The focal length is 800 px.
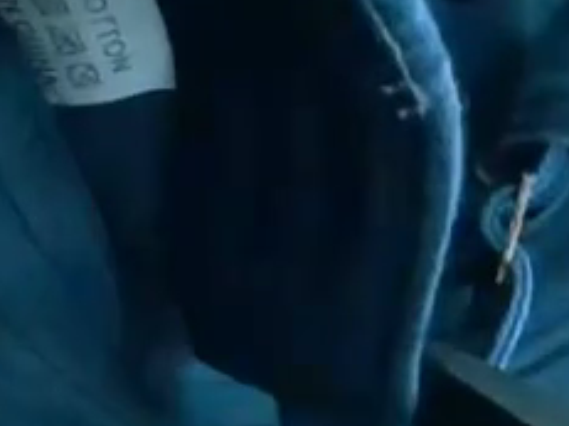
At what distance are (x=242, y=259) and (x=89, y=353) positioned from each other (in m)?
0.021

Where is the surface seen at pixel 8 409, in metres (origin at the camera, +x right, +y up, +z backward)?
(-0.031, -0.022, -0.084)

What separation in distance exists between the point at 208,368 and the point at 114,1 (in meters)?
0.052

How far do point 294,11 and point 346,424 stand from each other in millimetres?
50

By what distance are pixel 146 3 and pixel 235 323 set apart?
0.135ft

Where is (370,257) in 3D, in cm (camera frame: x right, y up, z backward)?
(0.9, -0.5, -8.7)

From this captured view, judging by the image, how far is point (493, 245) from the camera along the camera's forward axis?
0.427ft

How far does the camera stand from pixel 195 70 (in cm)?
8.6

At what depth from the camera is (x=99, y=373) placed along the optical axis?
94 mm

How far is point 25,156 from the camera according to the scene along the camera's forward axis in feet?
0.267

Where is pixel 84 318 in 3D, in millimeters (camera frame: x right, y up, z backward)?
(-24, -12, -91)

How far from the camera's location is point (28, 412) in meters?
0.087

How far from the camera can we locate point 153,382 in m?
0.102

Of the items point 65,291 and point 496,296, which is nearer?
point 65,291

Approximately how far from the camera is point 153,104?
3.33 inches

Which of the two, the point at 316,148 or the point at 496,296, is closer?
the point at 316,148

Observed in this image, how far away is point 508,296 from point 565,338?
17mm

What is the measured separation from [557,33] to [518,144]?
0.064 feet

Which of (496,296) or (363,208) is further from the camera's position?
(496,296)

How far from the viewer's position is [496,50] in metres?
0.137

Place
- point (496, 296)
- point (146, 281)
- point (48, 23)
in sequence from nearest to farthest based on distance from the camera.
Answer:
1. point (48, 23)
2. point (146, 281)
3. point (496, 296)

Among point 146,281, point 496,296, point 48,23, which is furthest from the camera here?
point 496,296

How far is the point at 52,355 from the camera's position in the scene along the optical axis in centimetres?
8.8
